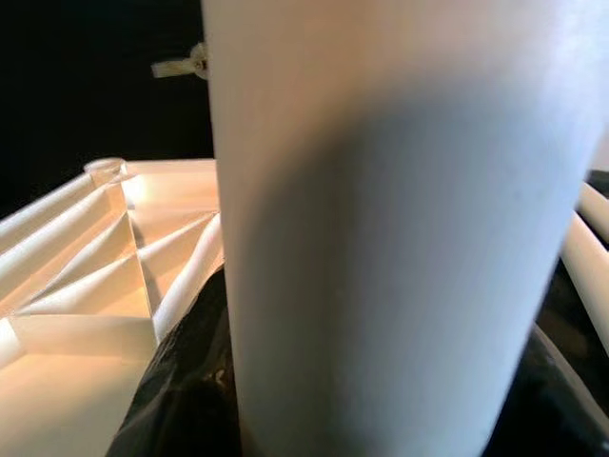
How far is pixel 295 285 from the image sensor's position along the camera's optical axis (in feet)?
0.18

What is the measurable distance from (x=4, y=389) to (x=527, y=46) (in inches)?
12.38

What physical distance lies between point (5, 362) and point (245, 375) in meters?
0.28

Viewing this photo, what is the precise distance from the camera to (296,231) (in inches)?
2.01

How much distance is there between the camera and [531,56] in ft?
0.14

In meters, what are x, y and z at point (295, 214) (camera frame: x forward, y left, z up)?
(0.050, 0.001, 0.001)

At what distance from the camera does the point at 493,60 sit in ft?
0.14

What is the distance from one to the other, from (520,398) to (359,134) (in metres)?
0.05

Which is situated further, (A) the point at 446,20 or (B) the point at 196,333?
(B) the point at 196,333

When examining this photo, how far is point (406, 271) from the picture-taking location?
0.05m

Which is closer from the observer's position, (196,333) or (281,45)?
(281,45)

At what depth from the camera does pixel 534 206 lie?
0.05 meters

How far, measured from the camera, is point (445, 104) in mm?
44

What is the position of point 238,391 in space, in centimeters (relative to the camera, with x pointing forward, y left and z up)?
(6.1, 1.1, -2.6)

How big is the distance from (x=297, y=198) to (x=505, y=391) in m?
0.04

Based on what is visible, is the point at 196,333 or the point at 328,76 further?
the point at 196,333

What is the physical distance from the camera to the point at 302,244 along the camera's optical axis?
0.168 ft

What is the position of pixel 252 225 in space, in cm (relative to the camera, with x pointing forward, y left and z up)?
(5.4, 0.8, 0.0)

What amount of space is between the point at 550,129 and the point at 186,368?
61mm

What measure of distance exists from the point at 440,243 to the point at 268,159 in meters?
0.03

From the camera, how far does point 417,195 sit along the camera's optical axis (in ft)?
0.15
